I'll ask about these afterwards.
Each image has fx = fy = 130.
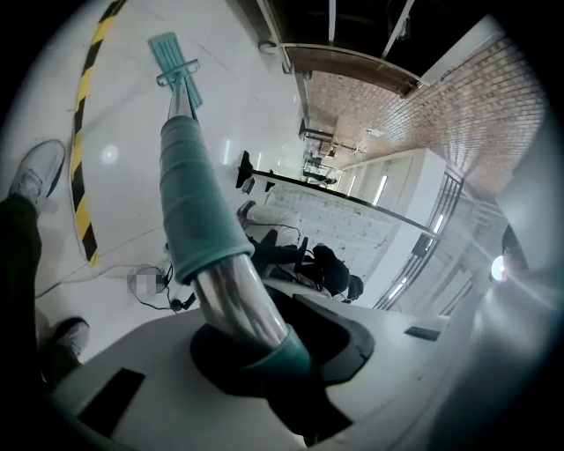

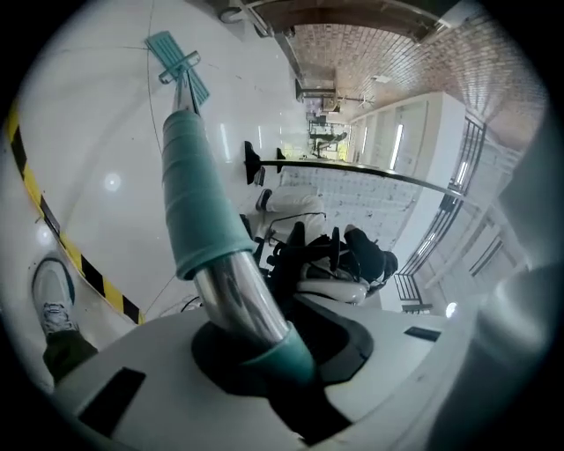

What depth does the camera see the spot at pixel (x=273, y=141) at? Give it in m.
1.140 m
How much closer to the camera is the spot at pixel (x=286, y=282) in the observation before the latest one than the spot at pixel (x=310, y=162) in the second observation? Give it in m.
0.121 m
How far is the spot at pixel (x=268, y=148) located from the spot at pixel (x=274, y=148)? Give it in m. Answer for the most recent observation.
0.165 m
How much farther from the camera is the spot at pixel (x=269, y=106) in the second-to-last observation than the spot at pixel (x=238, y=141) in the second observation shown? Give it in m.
0.146 m
